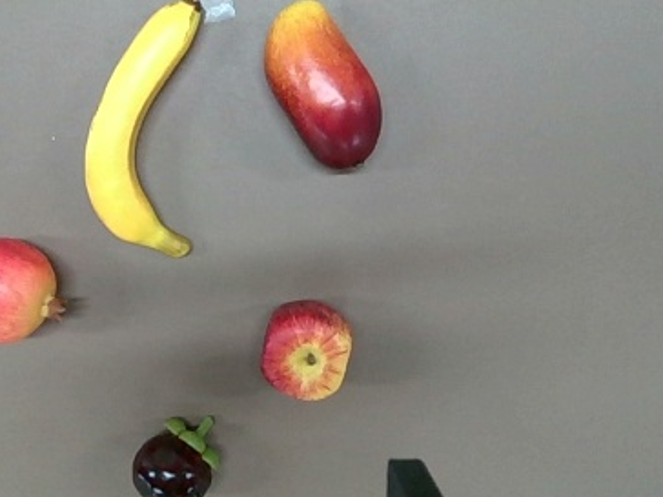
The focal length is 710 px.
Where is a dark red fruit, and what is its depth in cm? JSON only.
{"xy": [175, 466], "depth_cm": 52.4}
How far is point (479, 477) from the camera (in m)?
0.56
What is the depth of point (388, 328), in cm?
55.0
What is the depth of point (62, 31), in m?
0.53
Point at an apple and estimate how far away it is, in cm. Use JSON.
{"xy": [308, 335], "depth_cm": 49.0}
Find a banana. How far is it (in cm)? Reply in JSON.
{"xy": [119, 199], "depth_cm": 51.3}
